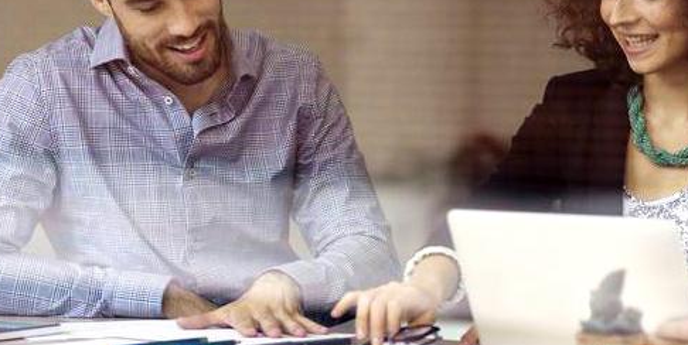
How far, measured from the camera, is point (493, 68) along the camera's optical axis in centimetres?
325

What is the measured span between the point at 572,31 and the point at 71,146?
0.99m

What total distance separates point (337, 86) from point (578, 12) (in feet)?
1.82

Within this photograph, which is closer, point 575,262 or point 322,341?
point 575,262

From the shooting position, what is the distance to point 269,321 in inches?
108

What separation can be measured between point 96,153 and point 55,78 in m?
0.15

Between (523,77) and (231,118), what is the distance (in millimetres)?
585

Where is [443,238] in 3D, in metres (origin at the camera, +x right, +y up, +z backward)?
(0.14, -0.10, -2.89)

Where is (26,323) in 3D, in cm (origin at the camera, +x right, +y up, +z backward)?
(-45, -21, -286)

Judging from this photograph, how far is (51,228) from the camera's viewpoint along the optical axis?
364 centimetres

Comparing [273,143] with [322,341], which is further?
[273,143]

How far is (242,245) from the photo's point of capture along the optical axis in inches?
142

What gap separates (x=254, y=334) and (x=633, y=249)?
0.81 m

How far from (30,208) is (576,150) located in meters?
1.05

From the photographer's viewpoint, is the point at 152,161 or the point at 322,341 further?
the point at 152,161

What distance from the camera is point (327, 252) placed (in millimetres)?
3506

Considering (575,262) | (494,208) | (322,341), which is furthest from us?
(494,208)

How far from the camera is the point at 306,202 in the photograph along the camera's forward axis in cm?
356

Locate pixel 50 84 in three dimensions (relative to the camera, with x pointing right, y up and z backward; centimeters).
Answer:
(-53, 16, -362)

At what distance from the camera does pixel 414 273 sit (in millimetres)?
2731

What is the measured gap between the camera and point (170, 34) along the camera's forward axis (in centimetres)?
353

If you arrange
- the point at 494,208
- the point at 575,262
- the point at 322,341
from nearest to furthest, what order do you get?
the point at 575,262 < the point at 322,341 < the point at 494,208

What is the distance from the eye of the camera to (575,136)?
3134 mm
